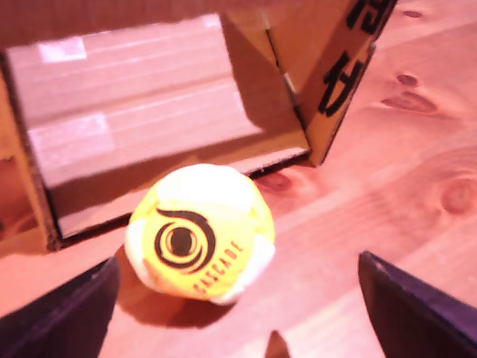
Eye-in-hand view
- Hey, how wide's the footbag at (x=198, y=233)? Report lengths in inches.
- 2.1 inches
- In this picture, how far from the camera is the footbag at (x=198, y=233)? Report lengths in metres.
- 0.141 metres
